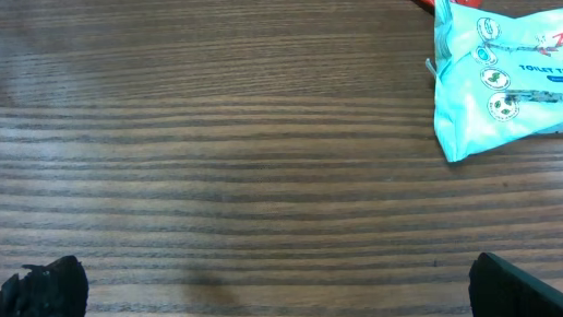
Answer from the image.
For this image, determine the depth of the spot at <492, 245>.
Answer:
176 mm, roughly.
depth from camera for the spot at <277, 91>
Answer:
Roughly 187 mm from the viewpoint.
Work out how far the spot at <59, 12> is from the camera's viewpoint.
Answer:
I'd estimate 187 mm.
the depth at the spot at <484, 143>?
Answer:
Around 168 mm.
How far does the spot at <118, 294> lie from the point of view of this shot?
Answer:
157 mm from the camera.
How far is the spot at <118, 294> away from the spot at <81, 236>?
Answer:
The distance is about 31 mm.
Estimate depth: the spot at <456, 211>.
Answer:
Roughly 179 mm from the viewpoint.
